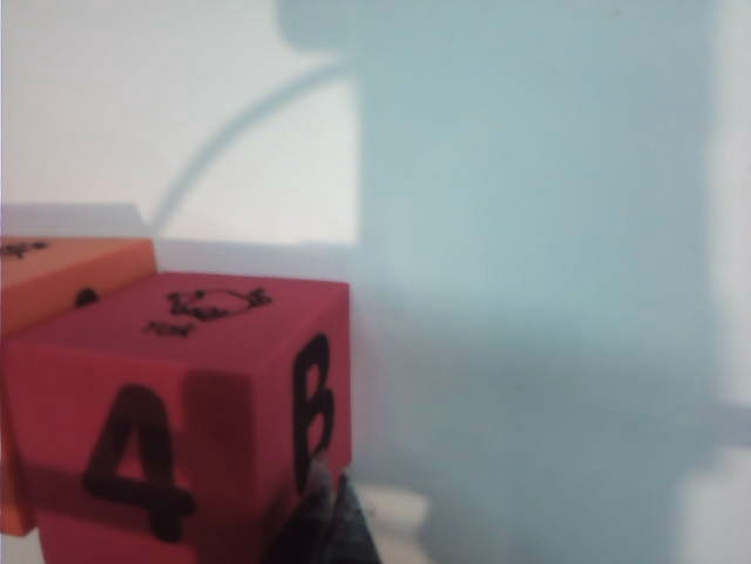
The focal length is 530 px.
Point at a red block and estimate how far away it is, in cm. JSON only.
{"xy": [176, 404], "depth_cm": 9.1}
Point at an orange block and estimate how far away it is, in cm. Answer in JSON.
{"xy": [53, 275], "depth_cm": 11.0}
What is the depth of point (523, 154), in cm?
11.4
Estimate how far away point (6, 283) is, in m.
0.103
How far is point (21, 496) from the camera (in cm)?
10.5
